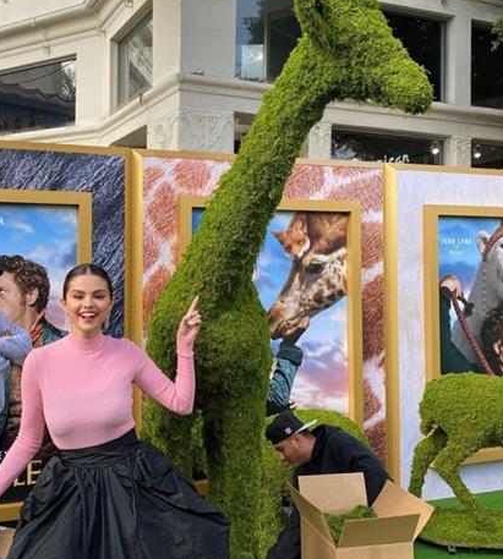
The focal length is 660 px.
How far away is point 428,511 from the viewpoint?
2.28 meters

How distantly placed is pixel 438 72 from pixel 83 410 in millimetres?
9731

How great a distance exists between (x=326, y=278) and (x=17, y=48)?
370 inches

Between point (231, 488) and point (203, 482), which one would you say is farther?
point (203, 482)

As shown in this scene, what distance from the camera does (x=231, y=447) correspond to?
218 cm

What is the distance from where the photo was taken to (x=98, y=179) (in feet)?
12.8

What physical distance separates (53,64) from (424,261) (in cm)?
892

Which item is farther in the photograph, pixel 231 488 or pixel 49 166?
pixel 49 166

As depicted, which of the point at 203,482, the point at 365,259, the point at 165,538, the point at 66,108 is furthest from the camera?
the point at 66,108

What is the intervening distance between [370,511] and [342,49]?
175cm

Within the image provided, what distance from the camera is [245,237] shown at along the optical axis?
7.05 feet

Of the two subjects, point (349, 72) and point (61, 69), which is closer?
point (349, 72)

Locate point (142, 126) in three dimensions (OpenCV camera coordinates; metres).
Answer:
(-1.54, -2.15, 9.43)

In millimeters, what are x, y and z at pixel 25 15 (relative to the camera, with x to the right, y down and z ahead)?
(-3908, -4553, 11493)

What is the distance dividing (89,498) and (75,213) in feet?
7.89

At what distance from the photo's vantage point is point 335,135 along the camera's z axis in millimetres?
9547

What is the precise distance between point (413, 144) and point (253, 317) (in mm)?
8459

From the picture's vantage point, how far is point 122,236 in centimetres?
396

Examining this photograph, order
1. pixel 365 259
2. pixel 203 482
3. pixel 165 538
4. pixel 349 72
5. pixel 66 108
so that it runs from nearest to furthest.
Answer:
pixel 165 538 → pixel 349 72 → pixel 203 482 → pixel 365 259 → pixel 66 108

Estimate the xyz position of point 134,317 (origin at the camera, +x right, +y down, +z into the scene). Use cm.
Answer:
(-71, 23, 395)

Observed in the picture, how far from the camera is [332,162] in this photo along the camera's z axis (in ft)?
14.8

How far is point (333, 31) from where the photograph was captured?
213 centimetres

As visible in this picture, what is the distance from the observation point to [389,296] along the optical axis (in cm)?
470
